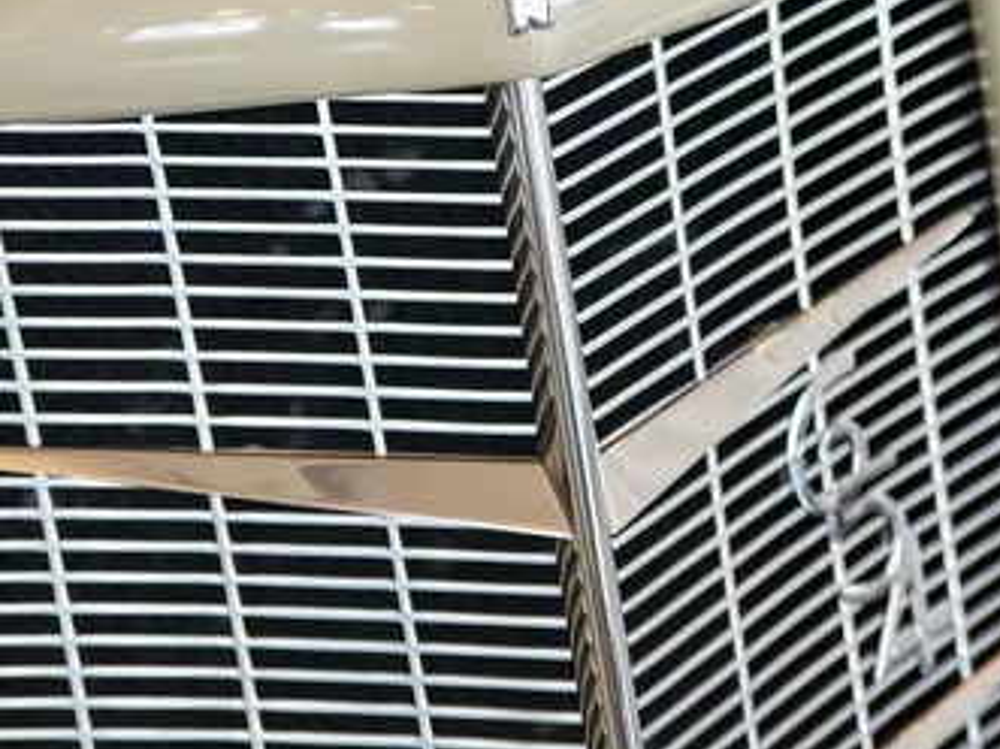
The depth of the chrome trim strip at (753, 382) is 1.58 m.
The grille emblem lies at roughly 1.64 m from the camera.
The distance separating the grille emblem at (862, 514) and the chrome trim strip at (753, 382) is roughly 0.10 m.
